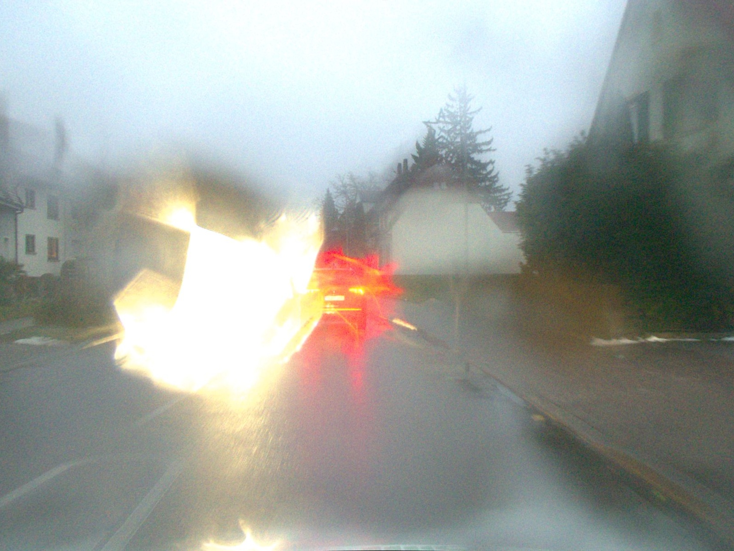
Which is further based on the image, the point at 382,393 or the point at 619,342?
the point at 619,342

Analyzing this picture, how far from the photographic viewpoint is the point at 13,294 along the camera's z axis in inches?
1308

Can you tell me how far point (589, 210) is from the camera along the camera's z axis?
49.1 feet

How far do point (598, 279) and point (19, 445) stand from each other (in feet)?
40.6

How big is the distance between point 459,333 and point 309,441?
37.7 feet

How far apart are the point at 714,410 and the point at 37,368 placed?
11102 mm

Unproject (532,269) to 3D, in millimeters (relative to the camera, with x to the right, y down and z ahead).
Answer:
(4517, -144, 20098)

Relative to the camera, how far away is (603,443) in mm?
6631

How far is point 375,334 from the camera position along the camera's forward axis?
19.1 m

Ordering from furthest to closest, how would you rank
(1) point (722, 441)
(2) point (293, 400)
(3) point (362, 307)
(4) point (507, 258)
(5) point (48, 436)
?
(4) point (507, 258) → (3) point (362, 307) → (2) point (293, 400) → (5) point (48, 436) → (1) point (722, 441)

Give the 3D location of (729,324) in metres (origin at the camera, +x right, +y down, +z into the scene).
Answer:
(8.47, 1.10, 17.13)

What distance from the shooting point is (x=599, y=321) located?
14526 mm

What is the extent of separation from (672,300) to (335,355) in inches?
336

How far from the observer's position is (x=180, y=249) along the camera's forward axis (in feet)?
223

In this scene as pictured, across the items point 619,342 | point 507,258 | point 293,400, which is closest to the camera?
point 293,400

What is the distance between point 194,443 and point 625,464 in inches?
150

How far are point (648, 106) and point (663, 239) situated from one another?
9.06 m

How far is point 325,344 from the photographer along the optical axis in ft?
62.7

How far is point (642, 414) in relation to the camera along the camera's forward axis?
7.62m

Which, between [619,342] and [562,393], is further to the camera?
[619,342]

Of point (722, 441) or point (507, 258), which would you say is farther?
point (507, 258)

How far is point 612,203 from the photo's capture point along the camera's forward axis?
577 inches

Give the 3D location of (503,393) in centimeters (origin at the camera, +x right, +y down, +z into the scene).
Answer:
(180, 149, 978)
